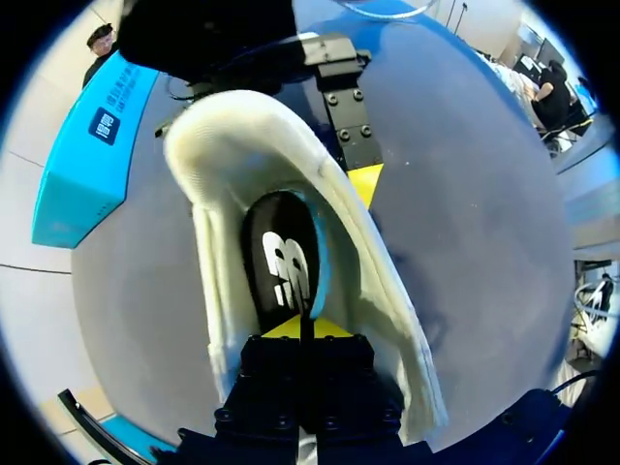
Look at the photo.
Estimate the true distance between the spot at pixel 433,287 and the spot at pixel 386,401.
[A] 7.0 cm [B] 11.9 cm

B

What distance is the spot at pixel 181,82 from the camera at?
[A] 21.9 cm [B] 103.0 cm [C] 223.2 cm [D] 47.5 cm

A

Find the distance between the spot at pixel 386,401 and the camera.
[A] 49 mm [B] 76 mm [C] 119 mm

A

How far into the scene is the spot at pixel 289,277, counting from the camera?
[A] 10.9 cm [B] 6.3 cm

A

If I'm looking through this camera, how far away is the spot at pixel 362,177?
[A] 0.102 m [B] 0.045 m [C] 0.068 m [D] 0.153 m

A

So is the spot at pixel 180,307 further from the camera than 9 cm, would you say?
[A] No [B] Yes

B

